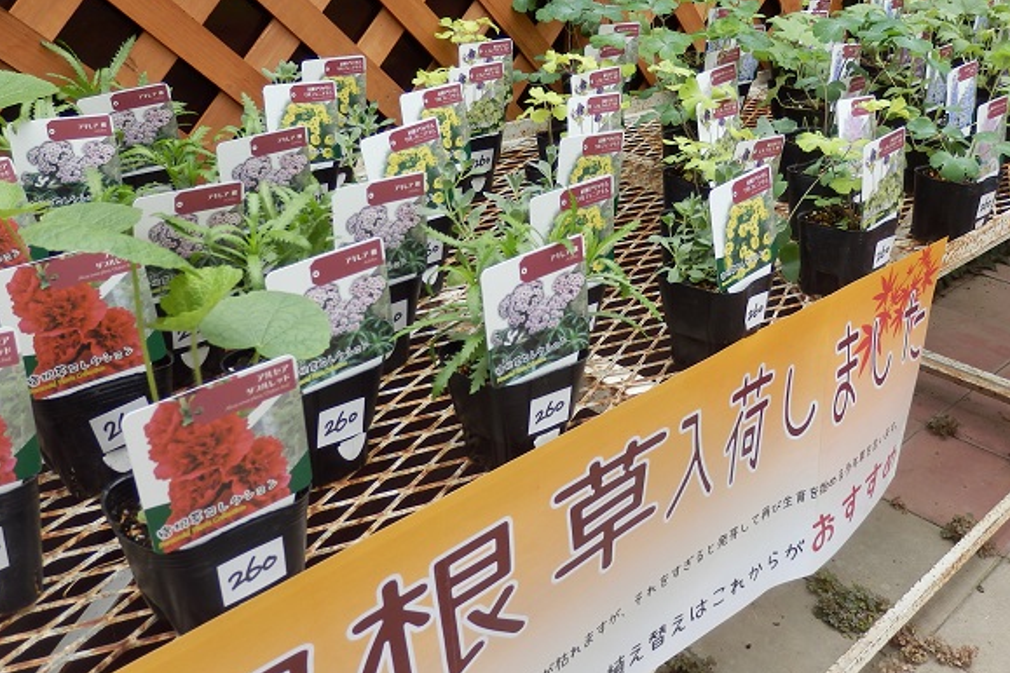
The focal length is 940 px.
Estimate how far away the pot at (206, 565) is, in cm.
48.1
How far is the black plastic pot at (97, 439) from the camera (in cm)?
60.5
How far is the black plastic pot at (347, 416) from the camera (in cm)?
60.5
